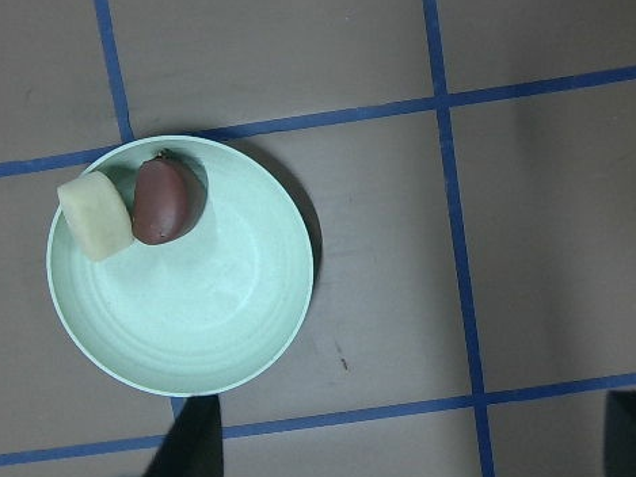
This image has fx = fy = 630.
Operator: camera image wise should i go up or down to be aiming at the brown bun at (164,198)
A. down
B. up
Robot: B
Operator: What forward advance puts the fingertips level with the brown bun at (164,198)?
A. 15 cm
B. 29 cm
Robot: B
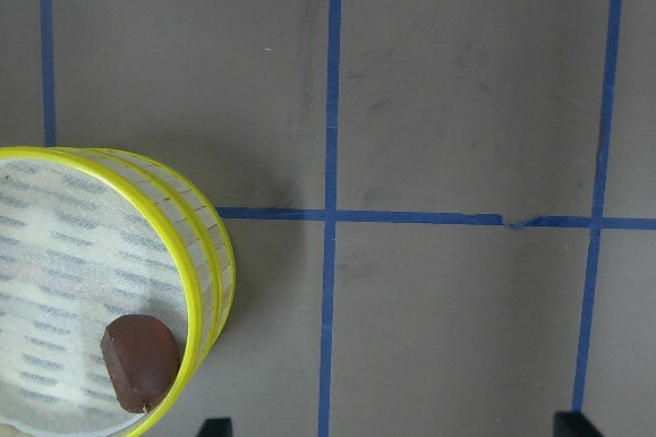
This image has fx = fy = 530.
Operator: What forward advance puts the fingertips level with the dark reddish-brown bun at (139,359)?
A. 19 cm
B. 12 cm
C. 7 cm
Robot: A
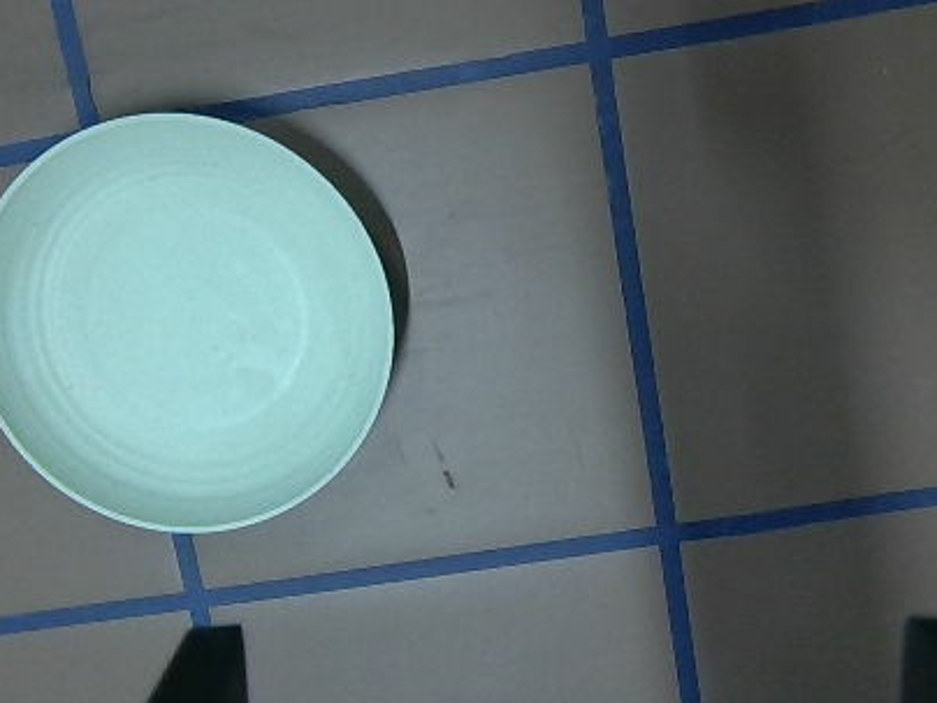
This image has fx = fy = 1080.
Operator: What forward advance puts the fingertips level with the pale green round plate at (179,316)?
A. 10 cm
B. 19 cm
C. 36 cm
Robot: C
